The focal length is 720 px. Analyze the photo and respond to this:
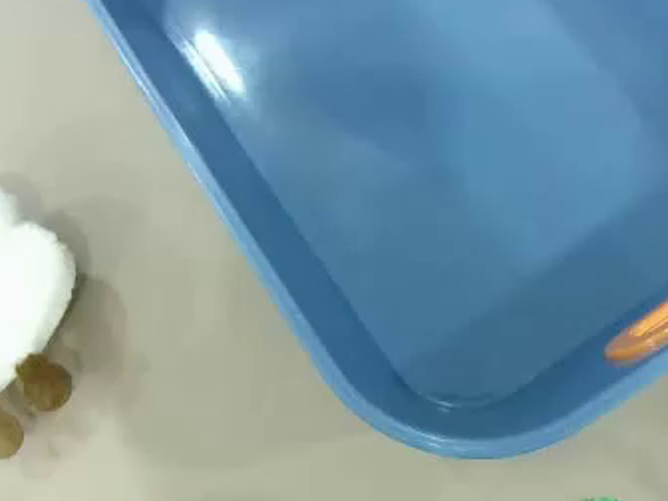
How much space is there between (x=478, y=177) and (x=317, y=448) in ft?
0.369

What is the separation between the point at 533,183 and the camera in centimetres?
24.9

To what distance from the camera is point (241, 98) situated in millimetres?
273

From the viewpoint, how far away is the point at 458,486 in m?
0.242

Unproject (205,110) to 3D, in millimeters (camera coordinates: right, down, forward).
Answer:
(-45, -50, 250)

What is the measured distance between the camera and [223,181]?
0.178 m

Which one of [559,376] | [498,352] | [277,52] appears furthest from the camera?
[277,52]

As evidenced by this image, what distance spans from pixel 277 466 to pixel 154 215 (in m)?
0.109

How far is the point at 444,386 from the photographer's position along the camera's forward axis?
9.32 inches

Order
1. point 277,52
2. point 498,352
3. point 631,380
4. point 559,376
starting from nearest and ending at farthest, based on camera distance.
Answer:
point 631,380, point 559,376, point 498,352, point 277,52

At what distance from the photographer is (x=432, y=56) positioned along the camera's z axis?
0.266 m

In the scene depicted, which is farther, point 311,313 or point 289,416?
point 289,416

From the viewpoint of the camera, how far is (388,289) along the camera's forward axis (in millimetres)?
247

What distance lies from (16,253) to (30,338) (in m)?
0.031

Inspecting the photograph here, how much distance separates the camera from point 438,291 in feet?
0.804

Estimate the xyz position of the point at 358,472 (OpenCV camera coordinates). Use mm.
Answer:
(8, 78, 247)

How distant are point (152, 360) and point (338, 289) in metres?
0.079

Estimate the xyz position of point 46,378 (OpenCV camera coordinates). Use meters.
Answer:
(-0.109, 0.046, 0.256)

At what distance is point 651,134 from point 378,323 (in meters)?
0.122

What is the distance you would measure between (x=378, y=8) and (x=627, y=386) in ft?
0.598

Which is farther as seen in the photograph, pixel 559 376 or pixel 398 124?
pixel 398 124

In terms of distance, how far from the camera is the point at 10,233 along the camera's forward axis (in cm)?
24.6

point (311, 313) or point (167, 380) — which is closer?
point (311, 313)
